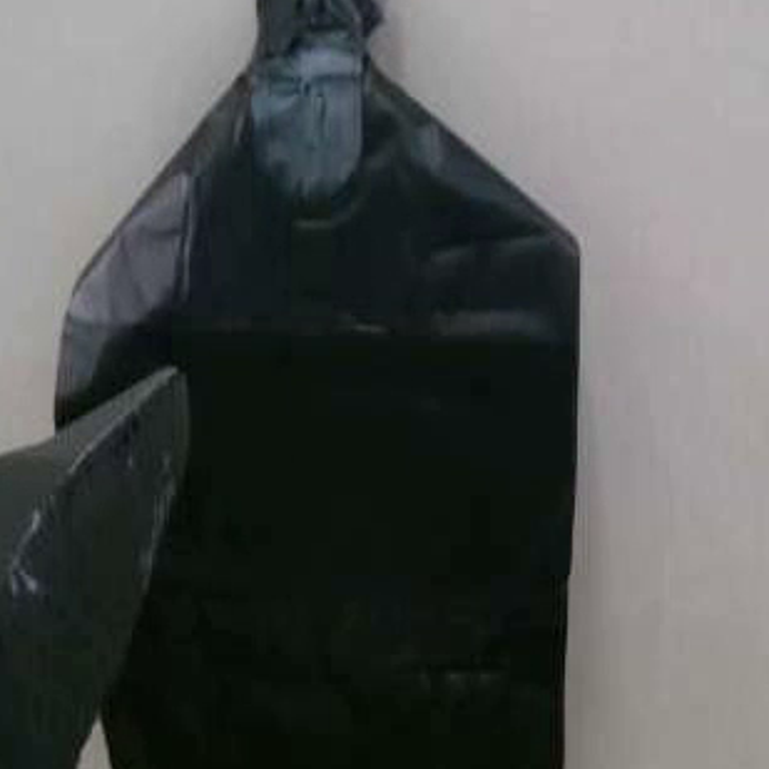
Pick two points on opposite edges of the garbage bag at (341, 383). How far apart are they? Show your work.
Real size ≈ 30.0 cm
Edge pixels: (57, 371), (577, 394)
Size in the image = sqrt((577 - 57)^2 + (394 - 371)^2) = 521 px
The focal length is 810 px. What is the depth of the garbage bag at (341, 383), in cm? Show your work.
Distance = focal length * real size / size in the image = 810 * 30.0 / 521 = 46.6 cm
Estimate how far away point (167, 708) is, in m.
0.51
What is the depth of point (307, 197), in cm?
44.9
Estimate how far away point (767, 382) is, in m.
0.48
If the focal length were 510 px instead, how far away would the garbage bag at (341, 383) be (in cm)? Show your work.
Distance = focal length * real size / size in the image = 510 * 30.0 / 521 = 29.4 cm
